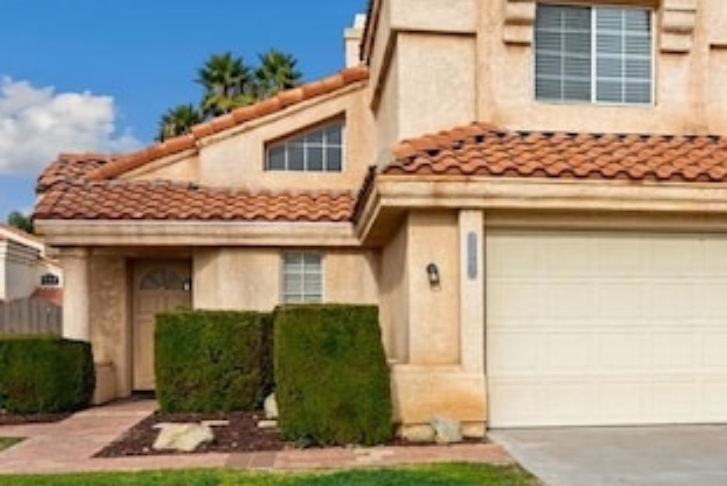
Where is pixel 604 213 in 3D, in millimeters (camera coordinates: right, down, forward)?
(2866, -349, 11291)

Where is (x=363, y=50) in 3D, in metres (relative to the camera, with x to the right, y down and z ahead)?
(0.02, -3.76, 18.92)

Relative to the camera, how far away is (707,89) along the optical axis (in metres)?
13.3

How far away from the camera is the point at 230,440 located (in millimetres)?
11504

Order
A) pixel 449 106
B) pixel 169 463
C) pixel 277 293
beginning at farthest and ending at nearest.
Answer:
pixel 277 293 > pixel 449 106 > pixel 169 463

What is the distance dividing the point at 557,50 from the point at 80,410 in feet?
29.6

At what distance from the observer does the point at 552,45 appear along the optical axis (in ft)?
43.8

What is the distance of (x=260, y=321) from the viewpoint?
14550mm

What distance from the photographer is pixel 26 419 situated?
14.6 m

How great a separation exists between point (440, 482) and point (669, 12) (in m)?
7.88

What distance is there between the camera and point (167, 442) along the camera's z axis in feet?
36.3

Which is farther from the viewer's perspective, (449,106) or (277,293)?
(277,293)

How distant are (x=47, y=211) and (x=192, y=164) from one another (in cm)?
299

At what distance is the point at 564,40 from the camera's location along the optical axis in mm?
13357

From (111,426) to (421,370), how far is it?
4.66 m

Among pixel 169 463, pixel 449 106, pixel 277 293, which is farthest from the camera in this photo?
pixel 277 293

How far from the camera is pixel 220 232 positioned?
16073 millimetres

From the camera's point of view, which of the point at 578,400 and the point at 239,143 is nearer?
the point at 578,400

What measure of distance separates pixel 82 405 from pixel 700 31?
10.9 m

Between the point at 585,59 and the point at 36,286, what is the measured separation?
51.7m

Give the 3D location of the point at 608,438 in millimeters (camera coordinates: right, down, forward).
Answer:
(2743, 2186, 10657)

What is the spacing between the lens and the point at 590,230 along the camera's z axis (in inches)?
452

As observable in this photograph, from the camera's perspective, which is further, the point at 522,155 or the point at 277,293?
the point at 277,293
